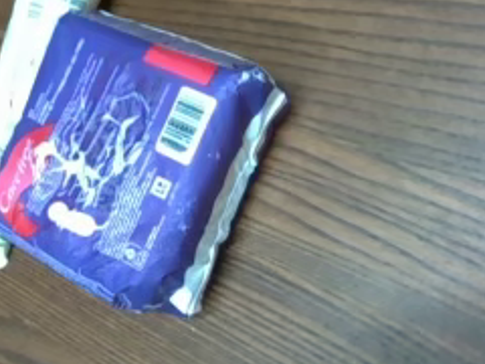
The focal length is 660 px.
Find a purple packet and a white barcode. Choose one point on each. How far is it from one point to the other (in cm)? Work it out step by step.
Purple packet: pixel (128, 164), depth ≈ 31.2 cm
White barcode: pixel (195, 104), depth ≈ 30.0 cm
Difference across the image ≈ 4.2 cm
Depth difference = 31.2 - 30.0 = 1.2 cm
Straight-line distance = √(difference across the image² + depth difference²) = √(4.2² + 1.2²) = 4.4 cm
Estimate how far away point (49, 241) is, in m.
0.33
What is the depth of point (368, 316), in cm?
30.5
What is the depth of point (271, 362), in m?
0.32
